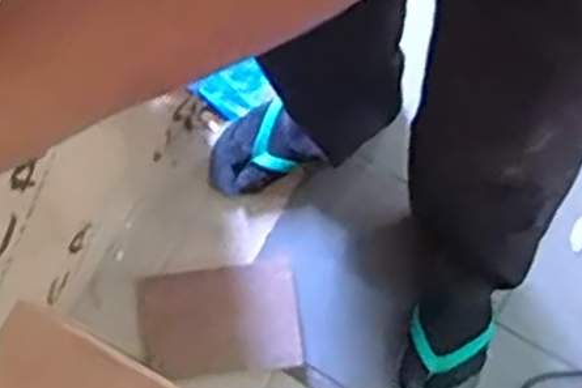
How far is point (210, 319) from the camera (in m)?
1.198
